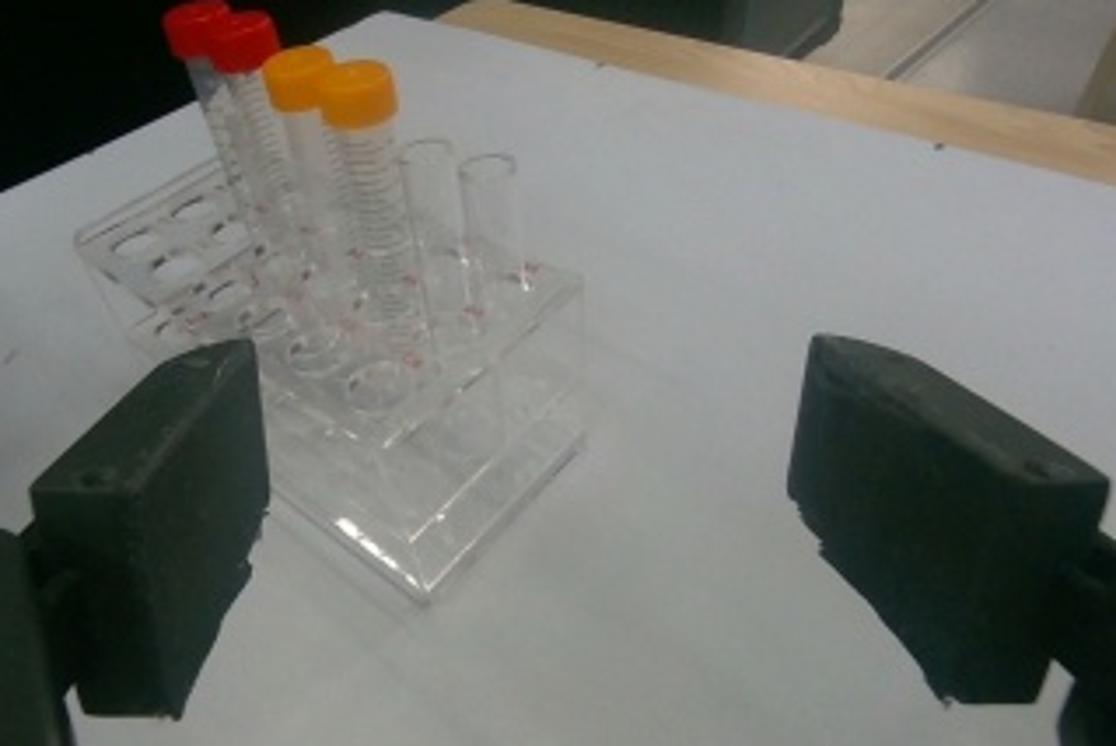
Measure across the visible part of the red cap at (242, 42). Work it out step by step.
Actual size ~ 1.9 cm
Edges: (211, 42), (278, 42)
Size in the image = 278 - 211 = 67 px
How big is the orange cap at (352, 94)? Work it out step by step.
Actual size ~ 1.9 cm
Edges: (320, 94), (393, 94)
Size in the image = 393 - 320 = 73 px
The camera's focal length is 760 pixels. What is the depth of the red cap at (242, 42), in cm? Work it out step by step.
Distance from the camera = focal length * actual size / size in the image = 760 * 1.9 / 67 = 21.6 cm
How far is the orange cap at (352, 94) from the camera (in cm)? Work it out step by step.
Distance from the camera = focal length * actual size / size in the image = 760 * 1.9 / 73 = 19.8 cm
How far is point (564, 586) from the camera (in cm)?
22.5
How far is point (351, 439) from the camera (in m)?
0.19
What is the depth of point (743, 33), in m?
1.51
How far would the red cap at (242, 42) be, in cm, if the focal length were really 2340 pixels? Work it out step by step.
Distance from the camera = focal length * actual size / size in the image = 2340 * 1.9 / 67 = 66.4 cm
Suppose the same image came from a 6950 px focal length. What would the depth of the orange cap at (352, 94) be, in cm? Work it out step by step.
Distance from the camera = focal length * actual size / size in the image = 6950 * 1.9 / 73 = 180.9 cm
